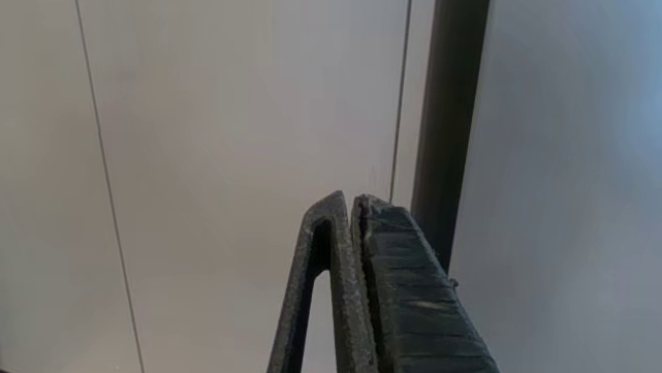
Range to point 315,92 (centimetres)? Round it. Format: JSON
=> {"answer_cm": 58}
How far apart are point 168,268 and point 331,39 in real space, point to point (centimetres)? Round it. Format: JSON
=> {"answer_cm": 34}
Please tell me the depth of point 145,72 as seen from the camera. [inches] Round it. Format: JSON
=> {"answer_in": 25}
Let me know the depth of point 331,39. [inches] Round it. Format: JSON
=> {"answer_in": 22}
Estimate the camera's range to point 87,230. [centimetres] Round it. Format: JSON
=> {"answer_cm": 76}
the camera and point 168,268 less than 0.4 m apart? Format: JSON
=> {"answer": false}
